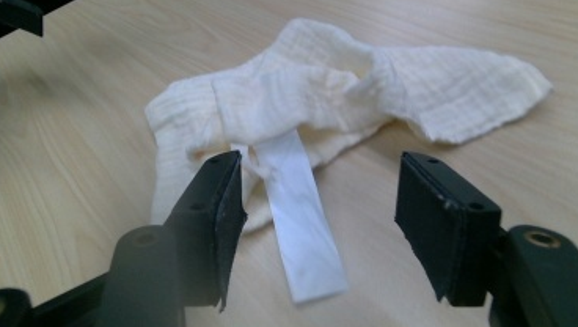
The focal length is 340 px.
distance camera to pixel (x=341, y=2) = 0.330 meters
pixel (x=11, y=161) depth from viewpoint = 0.278 meters
pixel (x=258, y=3) depth from viewpoint = 0.358 meters
measured distance pixel (x=341, y=2) to pixel (x=517, y=299) = 0.324 meters
